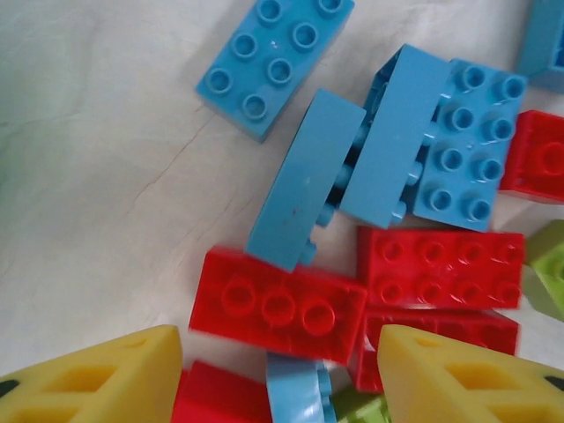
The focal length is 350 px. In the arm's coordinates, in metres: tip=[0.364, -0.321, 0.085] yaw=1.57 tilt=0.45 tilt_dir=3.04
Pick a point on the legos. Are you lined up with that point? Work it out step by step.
Legos: pixel (278, 304)
Going straight down, the gripper lands at: (274, 303)
Error right in the image: about 0.002 m
Error up in the image: about -0.001 m
Image right, in the arm's axes = (cos(yaw), sin(yaw)) = (cos(1.57), sin(1.57)) = (0.001, 1.000)
Image up, in the arm's axes = (-sin(yaw), cos(yaw)) = (-1.000, 0.001)
Move = error right * image right + error up * image up = 0.002 * (0.001, 1.000) + (-0.001) * (-1.000, 0.001) = (0.001, 0.002) m
Goal = tip + move = (0.364, -0.321) + (0.001, 0.002) = (0.365, -0.319) m
Distance to move = sqrt(0.001^2 + 0.002^2) = 0.002 m
Lined up (within 0.02 m)? 0.002 < 0.02, so yes
